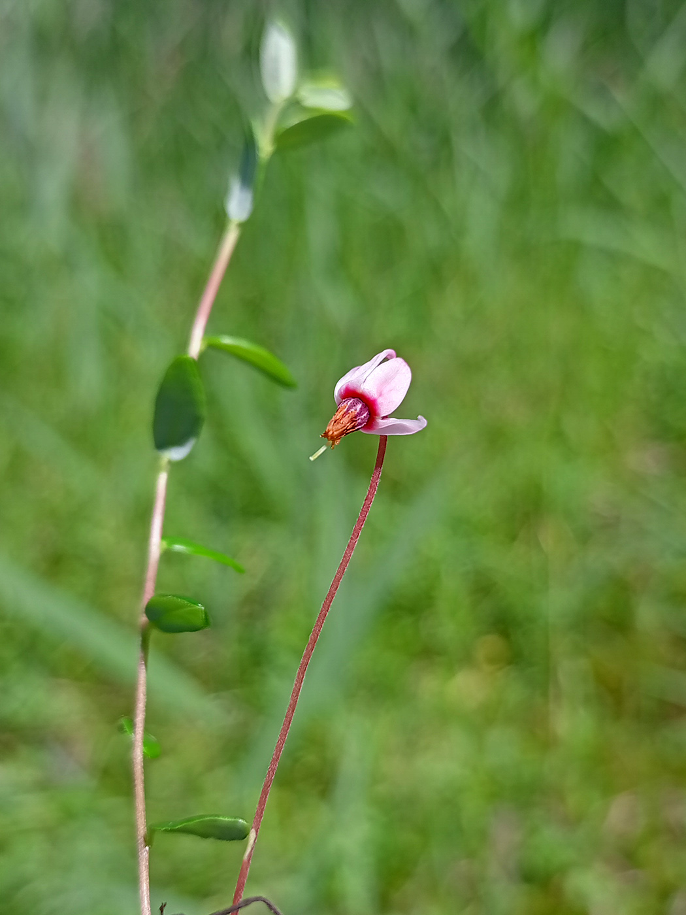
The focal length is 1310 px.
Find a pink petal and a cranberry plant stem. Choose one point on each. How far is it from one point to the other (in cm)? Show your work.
Pink petal: pixel (394, 427), depth ≈ 13.1 cm
Cranberry plant stem: pixel (303, 670), depth ≈ 12.6 cm
Offset across the image ≈ 2.5 cm
Depth offset = 13.1 − 12.6 = 0.5 cm
Distance = √(offset across the image² + depth offset²) = √(2.5² + 0.5²) = 2.5 cm
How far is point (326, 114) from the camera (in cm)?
17.1
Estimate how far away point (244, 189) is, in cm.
16.9
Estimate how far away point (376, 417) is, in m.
0.136
